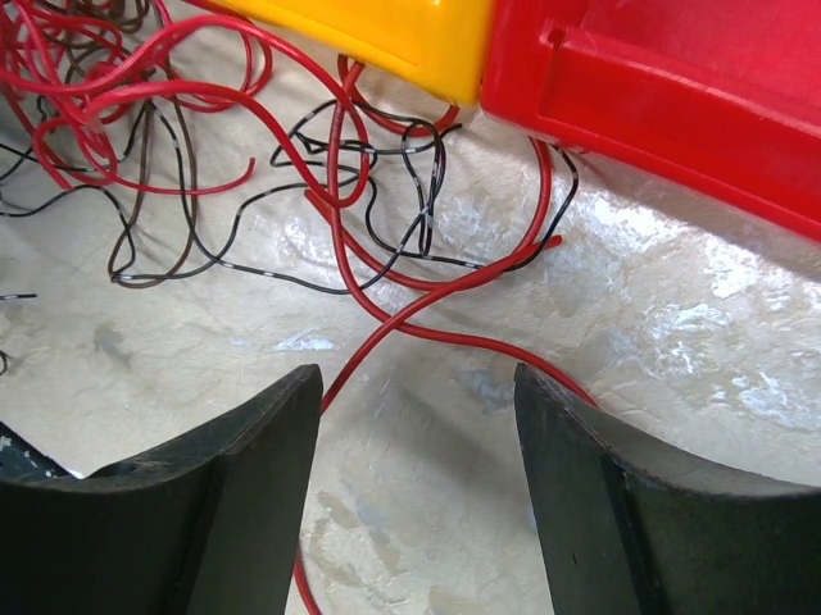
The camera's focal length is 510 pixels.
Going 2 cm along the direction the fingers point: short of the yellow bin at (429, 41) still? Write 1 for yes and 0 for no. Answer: 1
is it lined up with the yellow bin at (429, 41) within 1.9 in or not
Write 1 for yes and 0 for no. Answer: 0
